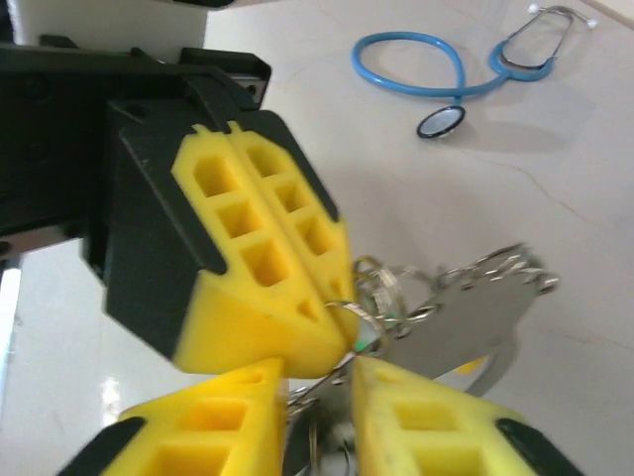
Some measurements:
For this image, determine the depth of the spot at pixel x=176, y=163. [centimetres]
8.3cm
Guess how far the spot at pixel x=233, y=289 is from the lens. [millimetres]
78mm
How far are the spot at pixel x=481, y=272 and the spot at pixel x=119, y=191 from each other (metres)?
0.090m
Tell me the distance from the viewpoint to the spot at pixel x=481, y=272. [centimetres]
10.0cm
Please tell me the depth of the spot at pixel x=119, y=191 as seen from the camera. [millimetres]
86mm
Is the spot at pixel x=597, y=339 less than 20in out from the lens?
yep
